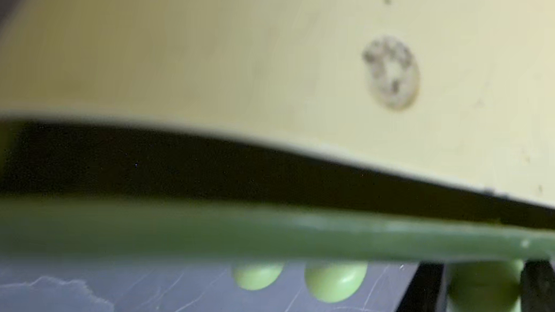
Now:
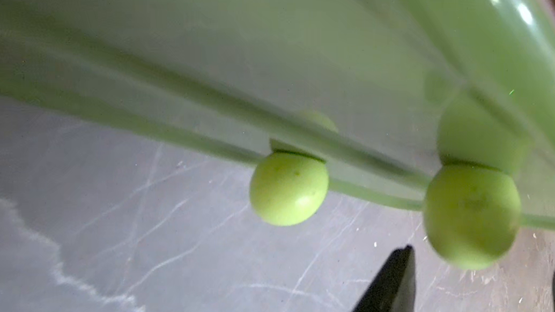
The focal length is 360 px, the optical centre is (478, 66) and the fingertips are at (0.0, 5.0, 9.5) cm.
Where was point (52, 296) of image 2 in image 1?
out of view
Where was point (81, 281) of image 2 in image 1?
out of view
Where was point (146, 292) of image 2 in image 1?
out of view
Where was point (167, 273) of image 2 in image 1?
out of view
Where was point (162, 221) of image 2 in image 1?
[177, 280]
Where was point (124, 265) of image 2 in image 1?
out of view
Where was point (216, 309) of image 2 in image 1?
out of view
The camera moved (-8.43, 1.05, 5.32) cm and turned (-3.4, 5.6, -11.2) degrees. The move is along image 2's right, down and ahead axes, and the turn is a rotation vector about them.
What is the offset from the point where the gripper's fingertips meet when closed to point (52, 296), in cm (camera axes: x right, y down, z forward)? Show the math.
Same point in image 1: out of view, so can't triangulate
Depth ≈ 10.1 cm
Right of the camera ≈ -12.0 cm
Down from the camera ≈ 6.1 cm
Offset = (right, down, depth) - fingertips = (-12.0, 6.1, 10.1) - (0.0, 5.0, 9.5) = (-12.0, 1.1, 0.6) cm
Is that point where the fingertips would close? no
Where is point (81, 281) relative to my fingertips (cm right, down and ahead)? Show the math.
Same point in image 1: out of view, so can't triangulate
Depth ≈ 10.6 cm
Right of the camera ≈ -11.7 cm
Down from the camera ≈ 6.0 cm
Offset = (right, down, depth) - fingertips = (-11.7, 6.0, 10.6) - (0.0, 5.0, 9.5) = (-11.7, 1.0, 1.1) cm
Is that point where the fingertips would close? no
